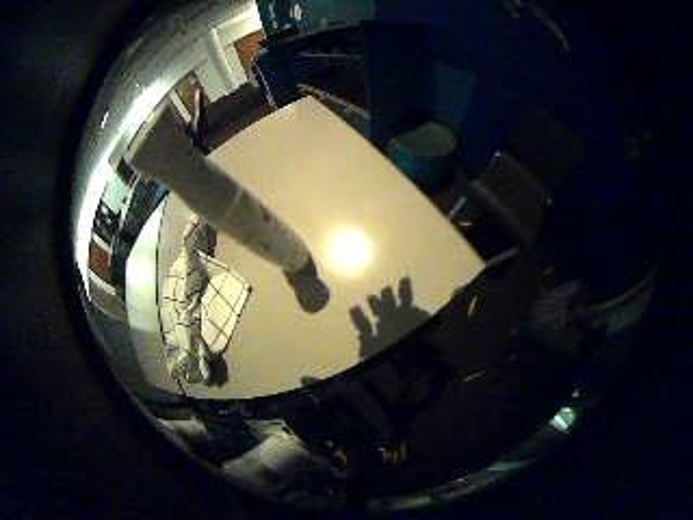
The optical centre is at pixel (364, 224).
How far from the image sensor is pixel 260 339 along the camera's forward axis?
199 mm

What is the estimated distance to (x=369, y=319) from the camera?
8.36 inches

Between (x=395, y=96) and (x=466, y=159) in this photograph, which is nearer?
(x=395, y=96)

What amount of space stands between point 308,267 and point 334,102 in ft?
5.494

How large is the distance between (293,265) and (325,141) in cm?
32.6

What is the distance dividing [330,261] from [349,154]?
9.68 inches

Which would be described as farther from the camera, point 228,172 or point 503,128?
point 503,128

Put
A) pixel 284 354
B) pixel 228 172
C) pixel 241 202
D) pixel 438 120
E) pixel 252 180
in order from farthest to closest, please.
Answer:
pixel 438 120, pixel 228 172, pixel 252 180, pixel 284 354, pixel 241 202

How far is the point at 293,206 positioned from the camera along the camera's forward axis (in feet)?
1.025

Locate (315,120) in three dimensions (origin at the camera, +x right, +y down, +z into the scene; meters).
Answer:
(-0.169, -0.322, 0.468)

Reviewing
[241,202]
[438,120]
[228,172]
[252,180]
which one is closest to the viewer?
[241,202]

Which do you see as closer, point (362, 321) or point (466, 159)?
point (362, 321)

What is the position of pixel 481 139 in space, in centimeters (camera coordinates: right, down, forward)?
(87.8, -60.2, 99.7)

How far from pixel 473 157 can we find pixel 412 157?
60.9cm

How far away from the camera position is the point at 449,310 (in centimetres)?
94.1

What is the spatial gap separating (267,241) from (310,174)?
0.719 ft

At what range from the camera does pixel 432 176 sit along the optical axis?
1.152 metres

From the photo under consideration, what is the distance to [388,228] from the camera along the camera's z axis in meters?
0.274

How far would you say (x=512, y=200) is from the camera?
65.7 centimetres

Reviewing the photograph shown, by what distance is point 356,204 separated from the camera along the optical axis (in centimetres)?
30.1

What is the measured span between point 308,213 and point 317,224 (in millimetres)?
32

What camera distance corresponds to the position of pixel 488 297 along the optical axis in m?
0.939

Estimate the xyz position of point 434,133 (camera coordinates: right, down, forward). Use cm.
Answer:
(52.9, -67.1, 113.1)
